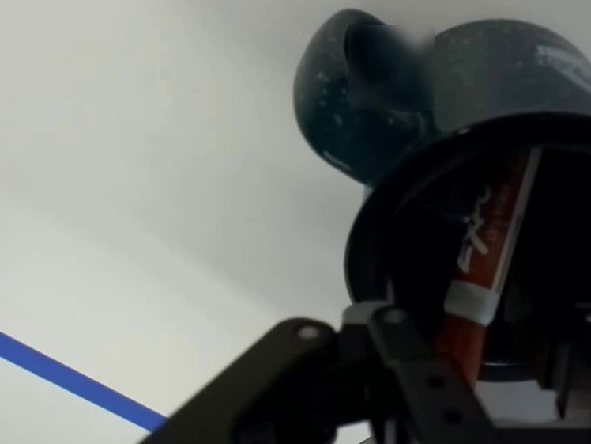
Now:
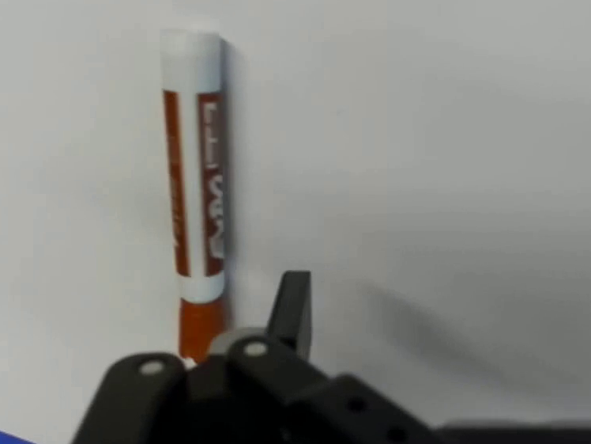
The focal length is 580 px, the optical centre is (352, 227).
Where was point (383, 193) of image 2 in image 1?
out of view
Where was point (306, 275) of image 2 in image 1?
on the gripper
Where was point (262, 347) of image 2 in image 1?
on the gripper
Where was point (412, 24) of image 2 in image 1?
out of view
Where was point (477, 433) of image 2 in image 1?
on the gripper
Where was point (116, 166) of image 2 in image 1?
out of view
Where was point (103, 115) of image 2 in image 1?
out of view
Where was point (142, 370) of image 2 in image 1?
on the gripper
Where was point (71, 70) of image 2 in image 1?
out of view
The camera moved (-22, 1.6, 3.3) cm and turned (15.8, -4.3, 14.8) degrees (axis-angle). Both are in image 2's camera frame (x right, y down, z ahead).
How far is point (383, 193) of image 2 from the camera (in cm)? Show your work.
Same point in image 1: out of view, so can't triangulate
Depth: about 21.1 cm
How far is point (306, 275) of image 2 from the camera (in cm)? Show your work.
Same point in image 1: it moves with the camera, so can't triangulate
Depth: about 14.8 cm
